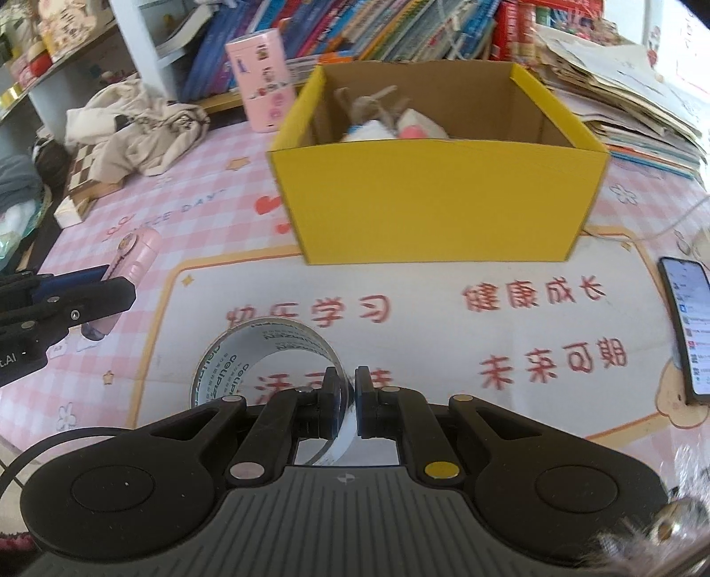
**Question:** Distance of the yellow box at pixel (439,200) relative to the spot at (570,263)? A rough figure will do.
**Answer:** About 151mm

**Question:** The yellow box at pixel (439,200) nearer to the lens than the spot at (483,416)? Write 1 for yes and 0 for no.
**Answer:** 0

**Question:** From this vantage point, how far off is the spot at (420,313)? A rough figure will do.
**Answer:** About 252mm

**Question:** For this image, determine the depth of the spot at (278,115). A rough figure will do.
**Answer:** About 455mm

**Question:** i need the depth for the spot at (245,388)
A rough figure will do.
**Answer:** About 237mm

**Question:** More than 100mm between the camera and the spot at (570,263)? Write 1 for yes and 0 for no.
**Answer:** 1

